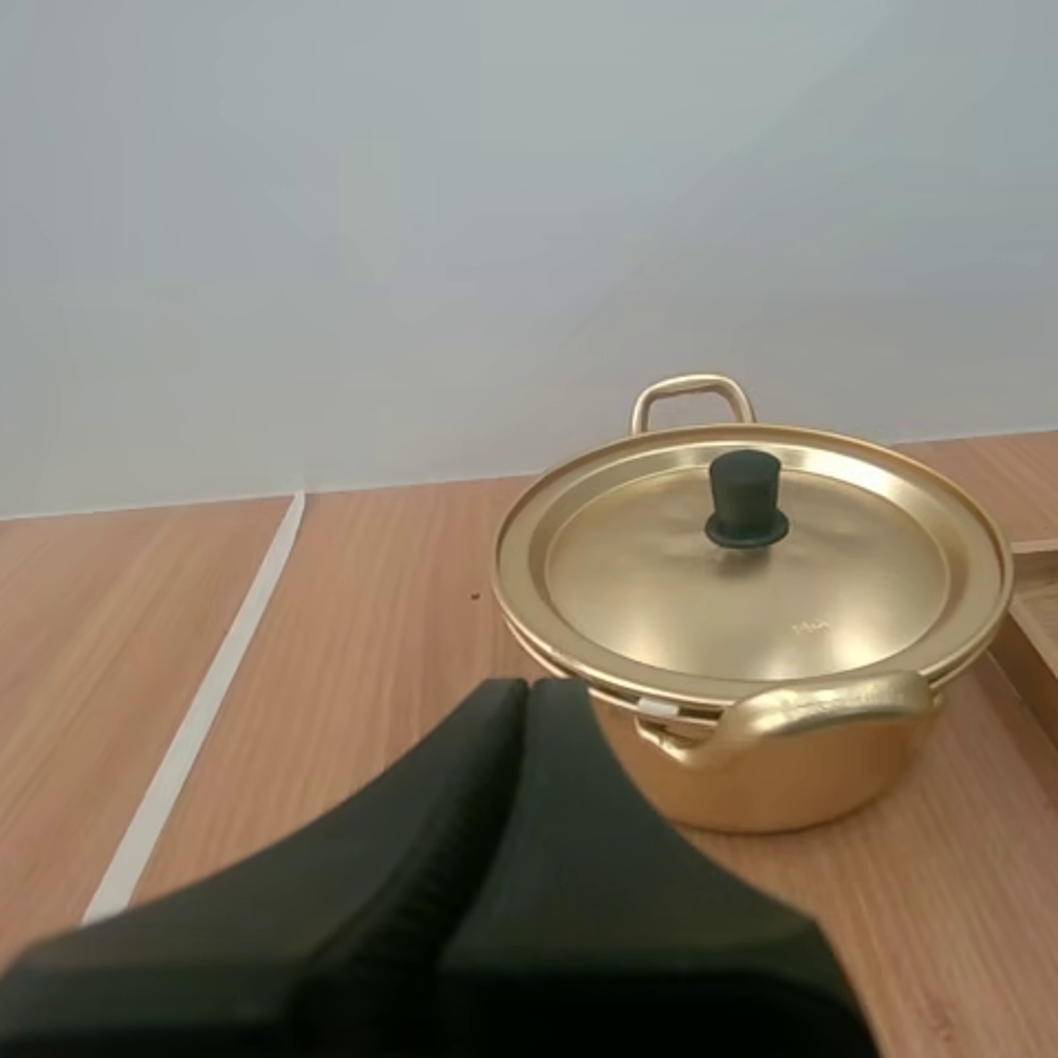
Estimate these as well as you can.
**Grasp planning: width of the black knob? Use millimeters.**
21 mm

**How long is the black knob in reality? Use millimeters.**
33 mm

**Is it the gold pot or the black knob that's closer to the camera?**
the gold pot

